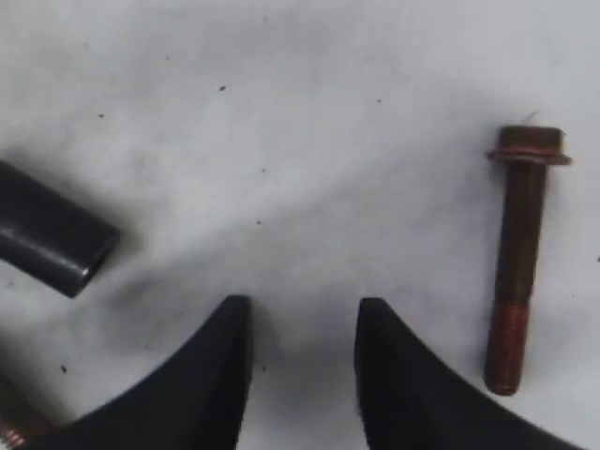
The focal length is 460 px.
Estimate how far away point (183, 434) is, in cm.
6.1
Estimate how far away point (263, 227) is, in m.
0.122
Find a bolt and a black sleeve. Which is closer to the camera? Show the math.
Bolt: at (519, 272), depth ≈ 12.4 cm
Black sleeve: at (53, 245), depth ≈ 10.1 cm
Depths: 10.1 < 12.4
Closer to the camera: black sleeve
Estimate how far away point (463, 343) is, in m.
0.135
